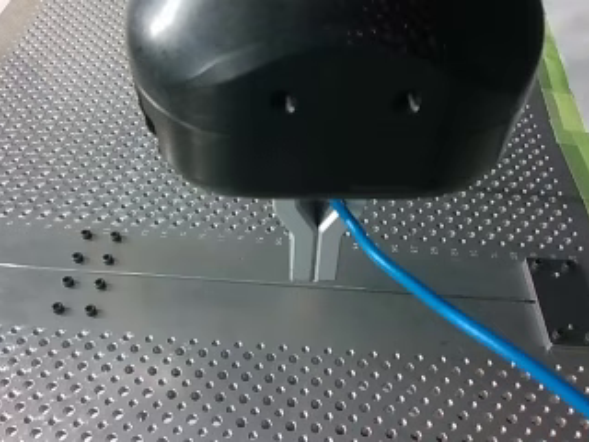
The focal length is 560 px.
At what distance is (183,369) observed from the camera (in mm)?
473

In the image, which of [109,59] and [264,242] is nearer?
[264,242]

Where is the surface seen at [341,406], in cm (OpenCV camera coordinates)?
(3.9, 15.4, 46.4)

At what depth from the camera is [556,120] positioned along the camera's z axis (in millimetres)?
738

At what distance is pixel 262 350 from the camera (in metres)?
0.490

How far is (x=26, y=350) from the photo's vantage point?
0.478 metres

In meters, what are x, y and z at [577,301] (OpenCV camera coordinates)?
(0.267, 0.076, 0.540)

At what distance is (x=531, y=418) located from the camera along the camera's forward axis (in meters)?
0.463

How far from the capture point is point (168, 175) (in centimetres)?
63.5

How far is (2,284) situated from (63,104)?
0.932 feet

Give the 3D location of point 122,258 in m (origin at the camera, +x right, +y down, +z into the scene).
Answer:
(-0.171, 0.038, 0.550)

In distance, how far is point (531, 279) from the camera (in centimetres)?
55.6

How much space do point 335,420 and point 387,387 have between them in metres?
0.056

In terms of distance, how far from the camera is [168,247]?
563 mm

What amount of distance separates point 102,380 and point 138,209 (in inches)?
7.85

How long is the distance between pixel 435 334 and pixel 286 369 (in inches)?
5.56

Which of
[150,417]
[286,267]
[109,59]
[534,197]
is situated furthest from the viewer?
[109,59]

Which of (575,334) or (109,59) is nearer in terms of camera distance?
(575,334)

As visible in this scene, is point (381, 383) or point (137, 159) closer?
point (381, 383)

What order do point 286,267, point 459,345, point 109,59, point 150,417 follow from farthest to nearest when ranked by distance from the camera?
point 109,59 → point 286,267 → point 459,345 → point 150,417

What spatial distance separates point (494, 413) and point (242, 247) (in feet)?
0.901

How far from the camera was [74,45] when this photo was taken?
0.807 metres

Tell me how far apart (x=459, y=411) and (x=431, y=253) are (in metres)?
0.168
